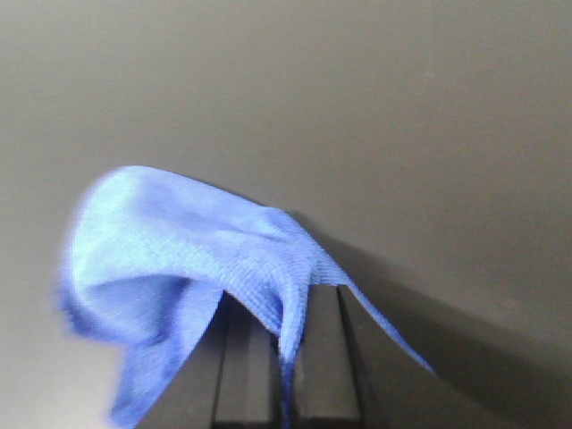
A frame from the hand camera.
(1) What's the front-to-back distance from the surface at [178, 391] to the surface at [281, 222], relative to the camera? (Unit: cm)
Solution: 6.2 centimetres
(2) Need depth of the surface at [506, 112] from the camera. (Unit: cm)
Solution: 14.9 centimetres
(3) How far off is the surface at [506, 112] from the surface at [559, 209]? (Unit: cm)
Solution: 3.7 centimetres
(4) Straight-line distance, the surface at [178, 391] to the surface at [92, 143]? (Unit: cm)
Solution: 14.6 centimetres
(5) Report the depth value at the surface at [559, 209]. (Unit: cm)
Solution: 13.1 centimetres
